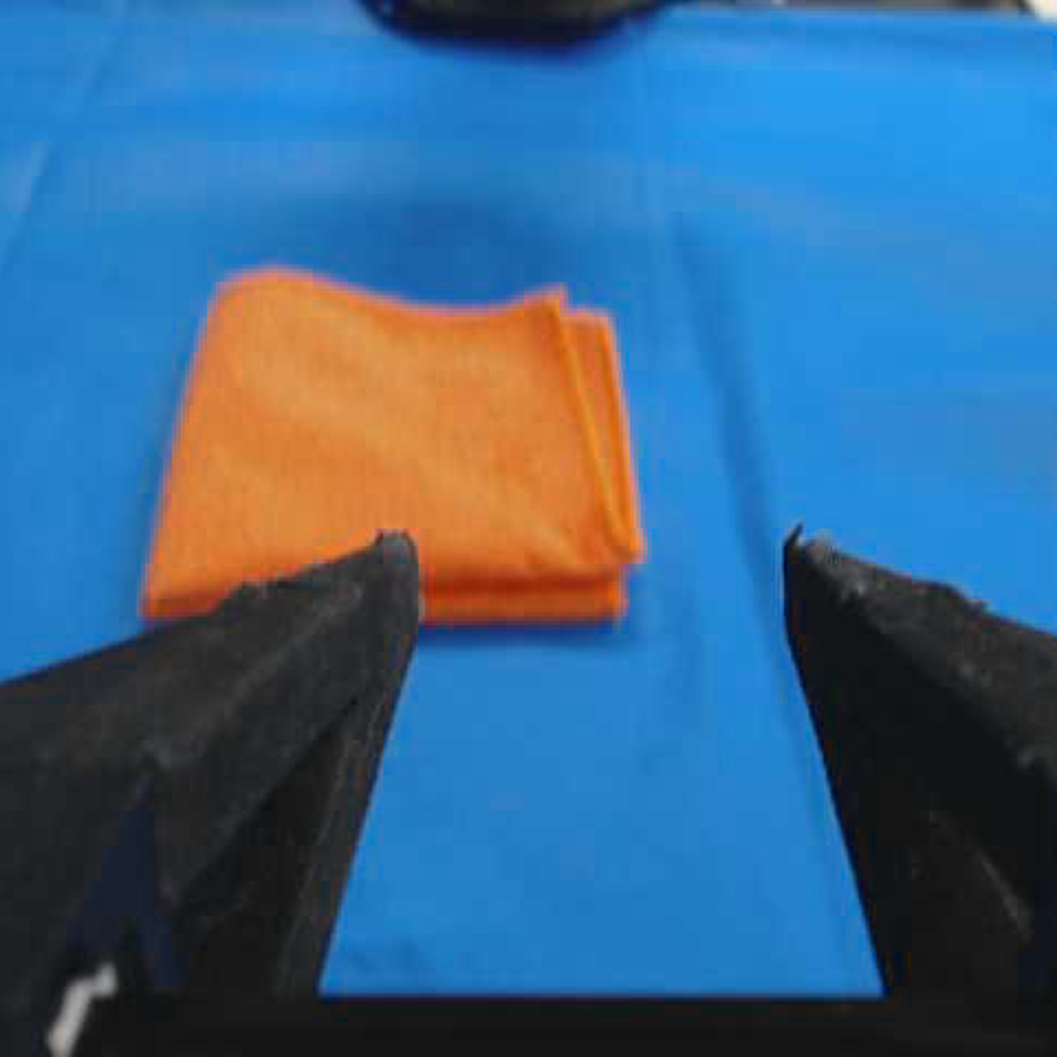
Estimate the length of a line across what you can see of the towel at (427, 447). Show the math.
Physical span ≈ 14.7 cm
Opposite edges: (173, 444), (628, 451)
Apparent span = √((628 - 173)² + (451 - 444)²) = 455 px
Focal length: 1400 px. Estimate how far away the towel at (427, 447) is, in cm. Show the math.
Distance = focal length × physical span / apparent span = 1400 × 14.7 / 455 = 45.2 cm
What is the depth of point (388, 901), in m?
0.35
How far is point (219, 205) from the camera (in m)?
0.59
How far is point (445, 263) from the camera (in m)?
0.57
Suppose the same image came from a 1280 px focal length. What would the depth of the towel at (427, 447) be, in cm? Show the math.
Distance = focal length × physical span / apparent span = 1280 × 14.7 / 455 = 41.4 cm
